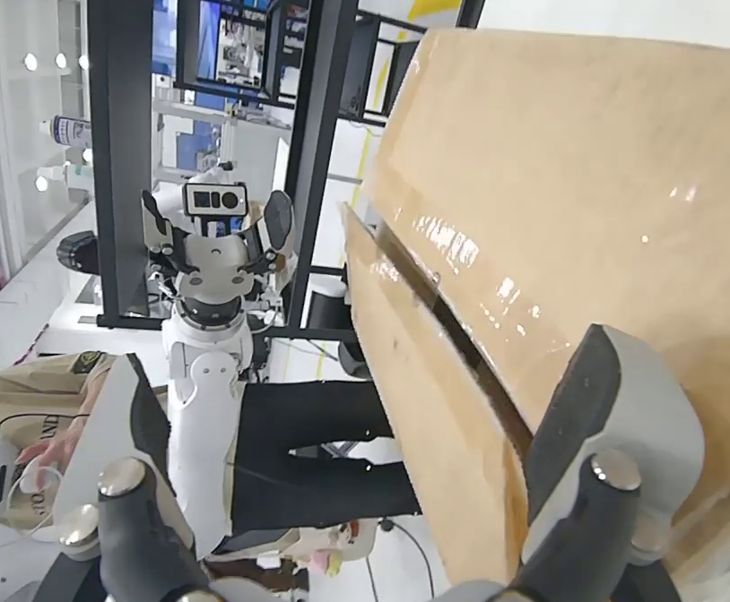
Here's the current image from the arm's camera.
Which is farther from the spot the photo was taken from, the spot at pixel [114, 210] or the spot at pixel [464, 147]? spot at pixel [114, 210]
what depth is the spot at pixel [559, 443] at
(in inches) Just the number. 3.1
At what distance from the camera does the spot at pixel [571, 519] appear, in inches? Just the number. 2.6
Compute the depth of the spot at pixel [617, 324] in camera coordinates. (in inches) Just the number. 4.3
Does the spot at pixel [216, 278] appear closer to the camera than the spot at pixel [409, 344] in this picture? no
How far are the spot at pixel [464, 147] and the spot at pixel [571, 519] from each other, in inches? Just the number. 7.2
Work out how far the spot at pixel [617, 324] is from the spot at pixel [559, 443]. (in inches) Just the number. 1.8
